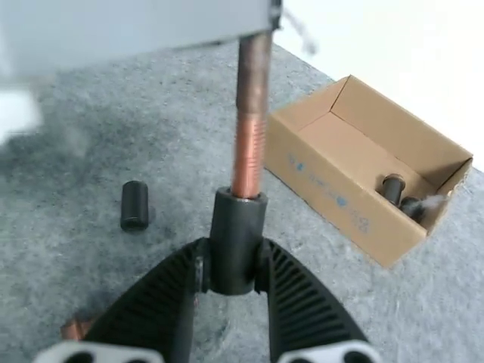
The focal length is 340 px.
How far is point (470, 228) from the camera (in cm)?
33.6
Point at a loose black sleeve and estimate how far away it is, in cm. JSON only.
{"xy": [134, 205], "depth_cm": 23.4}
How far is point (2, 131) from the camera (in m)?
0.26
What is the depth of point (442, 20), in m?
0.38
